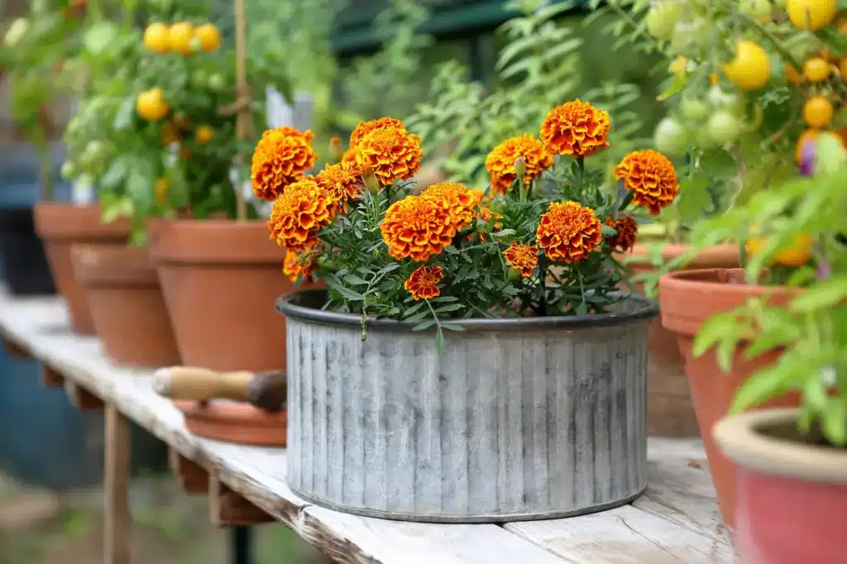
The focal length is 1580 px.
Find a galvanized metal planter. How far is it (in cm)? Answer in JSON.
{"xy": [467, 414], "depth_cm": 116.6}
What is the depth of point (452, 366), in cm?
116.1
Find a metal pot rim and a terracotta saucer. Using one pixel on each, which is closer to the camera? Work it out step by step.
Metal pot rim: at (480, 322), depth ≈ 115.0 cm
Terracotta saucer: at (235, 423), depth ≈ 146.4 cm
Depths: 115.0 < 146.4
Closer to the camera: metal pot rim
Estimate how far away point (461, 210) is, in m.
1.14
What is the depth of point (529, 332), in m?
1.16
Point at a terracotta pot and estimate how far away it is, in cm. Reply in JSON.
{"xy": [705, 370], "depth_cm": 105.9}
